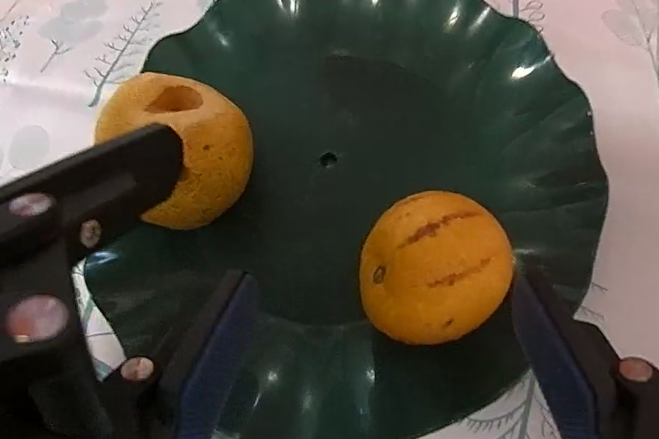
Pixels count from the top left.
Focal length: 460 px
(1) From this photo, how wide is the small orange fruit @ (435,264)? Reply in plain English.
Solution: Edge to edge, the small orange fruit @ (435,264) spans 5.2 centimetres.
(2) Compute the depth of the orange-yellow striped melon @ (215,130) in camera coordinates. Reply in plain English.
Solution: The orange-yellow striped melon @ (215,130) has a depth from the camera of 16.6 centimetres.
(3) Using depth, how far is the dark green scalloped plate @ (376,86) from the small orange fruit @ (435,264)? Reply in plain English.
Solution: In the real scene, the dark green scalloped plate @ (376,86) and the small orange fruit @ (435,264) are separated by 11.6 centimetres, point to point.
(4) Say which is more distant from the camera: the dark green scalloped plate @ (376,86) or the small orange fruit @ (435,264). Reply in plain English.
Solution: Comparing the small orange fruit @ (435,264) and the dark green scalloped plate @ (376,86), the more distant object is the dark green scalloped plate.
